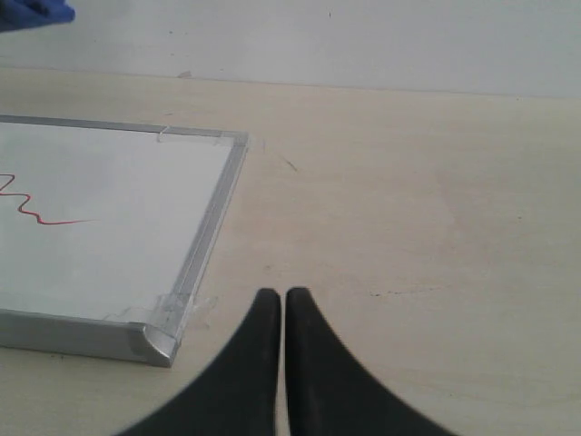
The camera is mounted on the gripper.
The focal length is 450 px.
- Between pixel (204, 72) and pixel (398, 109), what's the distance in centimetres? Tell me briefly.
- It comes to 28.7 cm.
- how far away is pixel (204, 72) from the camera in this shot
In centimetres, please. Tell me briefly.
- I'd say 66.7 cm.
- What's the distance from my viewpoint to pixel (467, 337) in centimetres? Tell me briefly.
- 31.1 cm from the camera.
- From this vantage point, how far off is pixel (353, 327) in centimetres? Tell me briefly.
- Estimated at 31.5 cm.
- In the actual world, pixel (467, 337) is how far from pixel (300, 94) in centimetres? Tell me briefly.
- roughly 41.7 cm
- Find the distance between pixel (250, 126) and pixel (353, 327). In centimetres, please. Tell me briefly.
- I get 31.3 cm.
